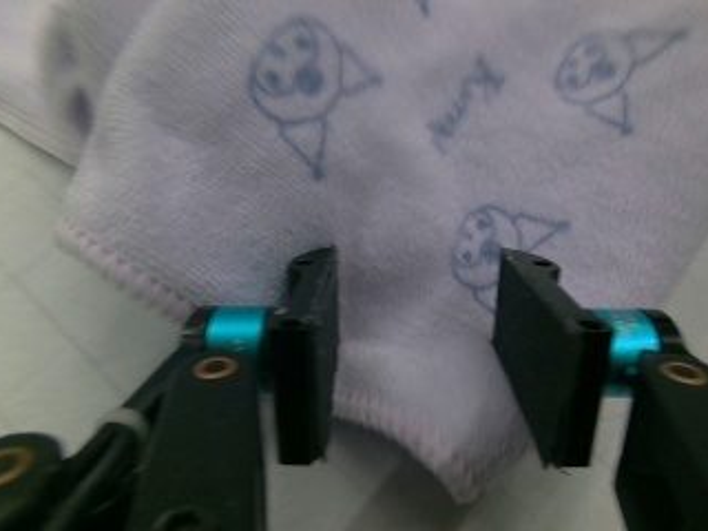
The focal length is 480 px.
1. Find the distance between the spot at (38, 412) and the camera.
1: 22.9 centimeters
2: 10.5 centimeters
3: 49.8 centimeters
2
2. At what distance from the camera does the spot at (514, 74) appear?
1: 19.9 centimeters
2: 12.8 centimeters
2
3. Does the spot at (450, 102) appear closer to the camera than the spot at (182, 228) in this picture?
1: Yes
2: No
2
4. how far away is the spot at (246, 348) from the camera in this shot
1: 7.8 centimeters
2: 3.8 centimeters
1
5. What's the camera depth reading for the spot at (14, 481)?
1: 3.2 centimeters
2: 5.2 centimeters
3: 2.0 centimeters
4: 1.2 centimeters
2
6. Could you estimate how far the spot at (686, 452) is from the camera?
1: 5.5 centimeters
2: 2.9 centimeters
1
